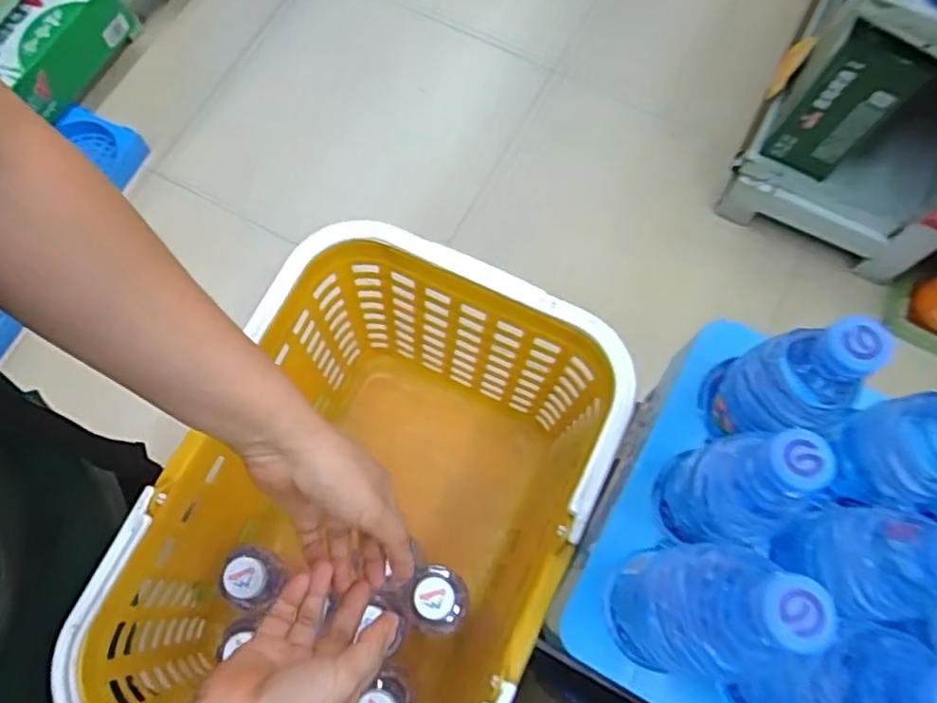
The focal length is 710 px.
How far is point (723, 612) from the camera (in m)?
0.34
